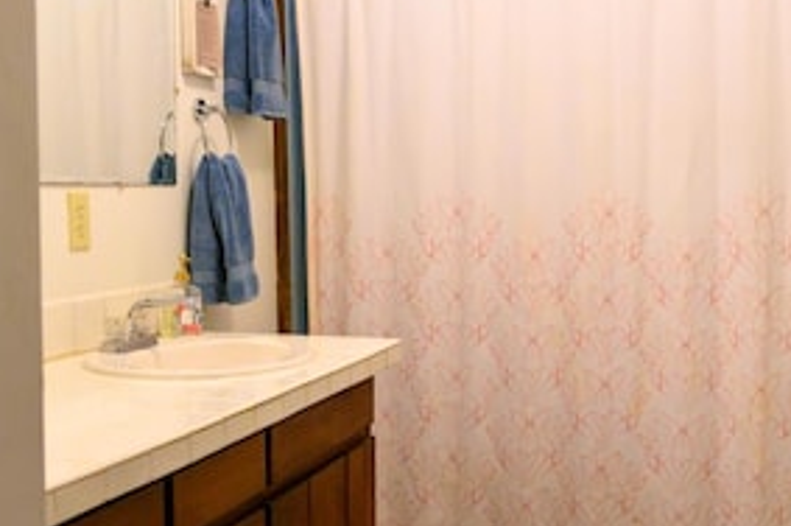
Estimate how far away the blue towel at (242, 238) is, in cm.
276.8
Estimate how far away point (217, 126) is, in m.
2.818
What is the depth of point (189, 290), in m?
2.627
